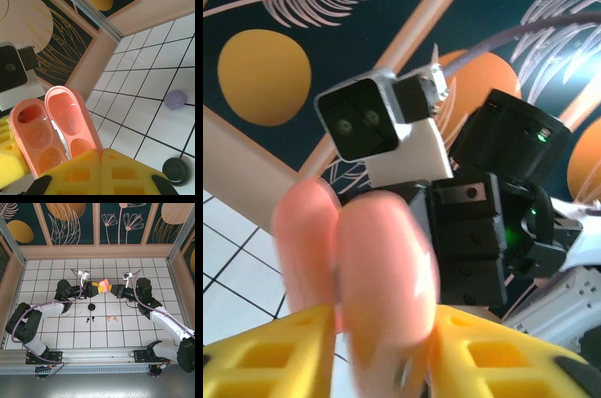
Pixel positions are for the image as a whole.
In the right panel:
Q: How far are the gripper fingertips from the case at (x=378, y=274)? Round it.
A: It measures 0.03 m.
